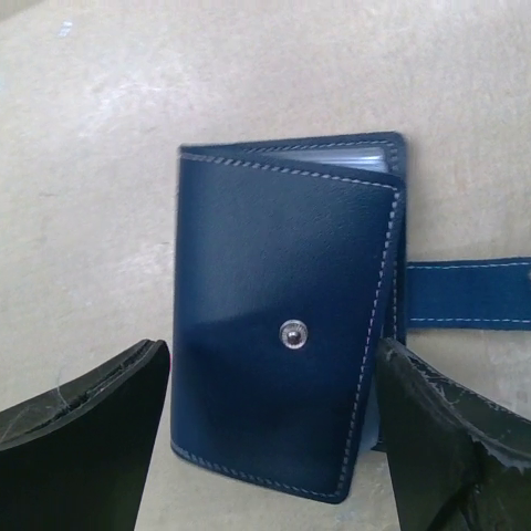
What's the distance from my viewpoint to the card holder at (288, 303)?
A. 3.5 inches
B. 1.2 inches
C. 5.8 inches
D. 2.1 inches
C
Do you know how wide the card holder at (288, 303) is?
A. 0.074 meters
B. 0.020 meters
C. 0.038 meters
A
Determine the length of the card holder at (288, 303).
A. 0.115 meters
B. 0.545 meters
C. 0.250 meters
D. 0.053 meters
A
